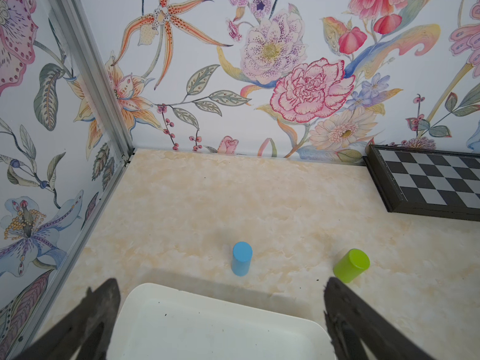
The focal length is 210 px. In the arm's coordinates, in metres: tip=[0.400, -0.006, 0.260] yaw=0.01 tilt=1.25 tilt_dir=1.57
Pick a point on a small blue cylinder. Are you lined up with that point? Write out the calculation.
Small blue cylinder: pixel (241, 249)
Spot straight below the gripper: (220, 357)
Error right in the picture: about 0.030 m
Error up in the picture: about 0.112 m
Picture right, in the arm's axes = (cos(yaw), sin(yaw)) = (cos(0.01), sin(0.01)) = (1.000, 0.010)
Picture up, in the arm's axes = (-sin(yaw), cos(yaw)) = (-0.010, 1.000)
Move = error right * picture right + error up * picture up = 0.030 * (1.000, 0.010) + 0.112 * (-0.010, 1.000) = (0.029, 0.112) m
New position = tip + move = (0.400, -0.006) + (0.029, 0.112) = (0.429, 0.106) m
Length of the move = sqrt(0.029^2 + 0.112^2) = 0.116 m
Lined up (within 0.02 m)? 0.116 >= 0.02, so no
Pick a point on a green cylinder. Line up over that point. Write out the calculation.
Green cylinder: pixel (355, 262)
Spot straight below the gripper: (220, 357)
Error right in the picture: about 0.194 m
Error up in the picture: about 0.093 m
Picture right, in the arm's axes = (cos(yaw), sin(yaw)) = (cos(0.01), sin(0.01)) = (1.000, 0.010)
Picture up, in the arm's axes = (-sin(yaw), cos(yaw)) = (-0.010, 1.000)
Move = error right * picture right + error up * picture up = 0.194 * (1.000, 0.010) + 0.093 * (-0.010, 1.000) = (0.193, 0.095) m
New position = tip + move = (0.400, -0.006) + (0.193, 0.095) = (0.593, 0.089) m
Length of the move = sqrt(0.193^2 + 0.095^2) = 0.215 m
Lined up already (within 0.02 m)? 0.215 >= 0.02, so no
